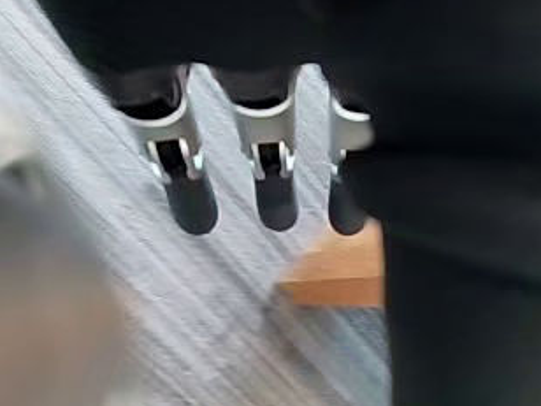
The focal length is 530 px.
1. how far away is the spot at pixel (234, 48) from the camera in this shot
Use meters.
The estimated depth of the spot at pixel (234, 48) from the camera is 0.086 meters.
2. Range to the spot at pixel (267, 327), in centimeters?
The spot at pixel (267, 327) appears at a camera distance of 60.5 centimeters.
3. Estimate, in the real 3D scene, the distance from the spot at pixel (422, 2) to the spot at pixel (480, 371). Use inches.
The actual distance between the spot at pixel (422, 2) and the spot at pixel (480, 371) is close to 1.6 inches.
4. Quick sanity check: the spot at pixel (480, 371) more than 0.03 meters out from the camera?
Yes.
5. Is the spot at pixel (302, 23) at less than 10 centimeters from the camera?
Yes.
